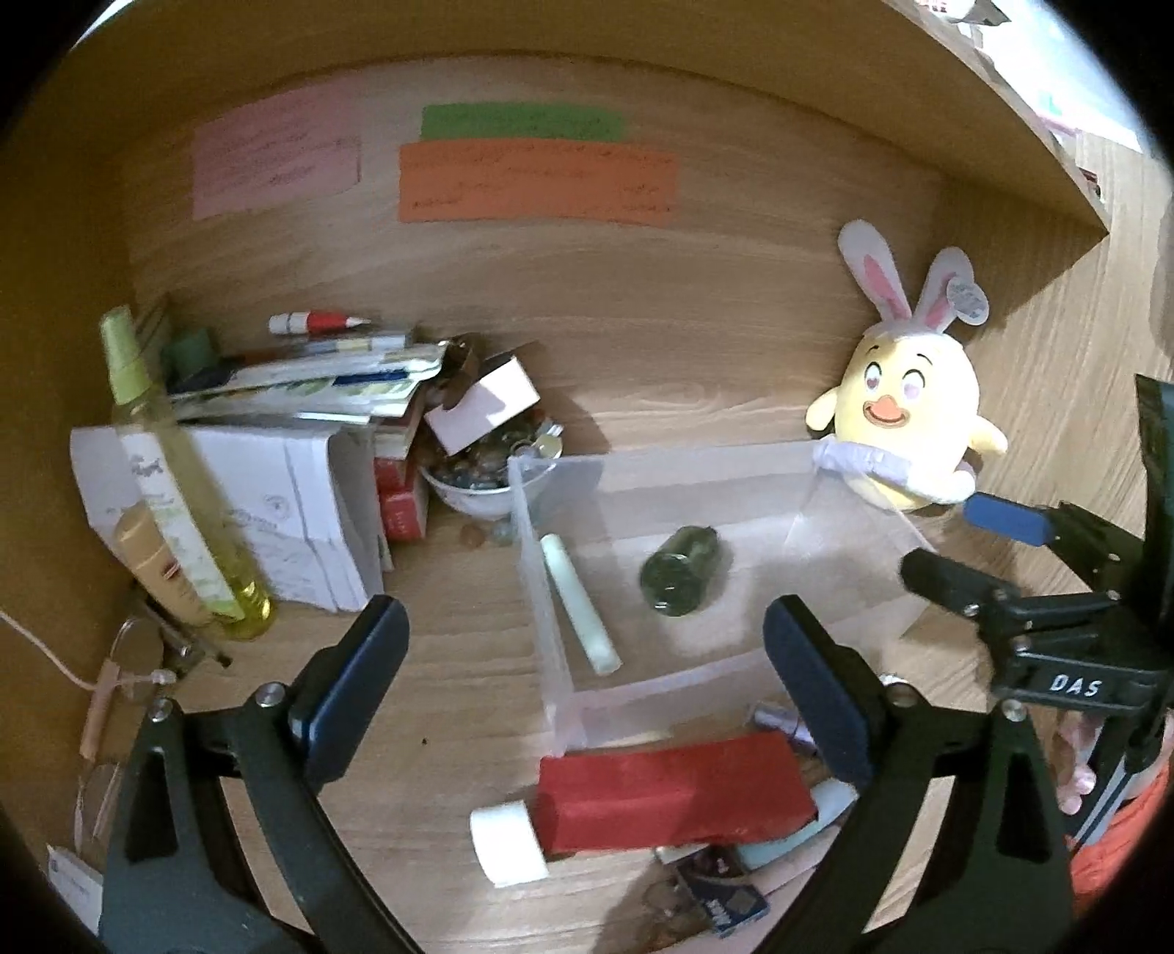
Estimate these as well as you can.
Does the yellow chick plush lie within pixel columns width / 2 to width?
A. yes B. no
A.
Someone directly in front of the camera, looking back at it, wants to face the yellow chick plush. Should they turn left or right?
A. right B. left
B.
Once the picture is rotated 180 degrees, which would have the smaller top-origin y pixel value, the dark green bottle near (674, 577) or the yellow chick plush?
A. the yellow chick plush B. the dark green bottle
B.
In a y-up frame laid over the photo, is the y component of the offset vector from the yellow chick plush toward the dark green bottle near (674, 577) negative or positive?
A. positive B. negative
B.
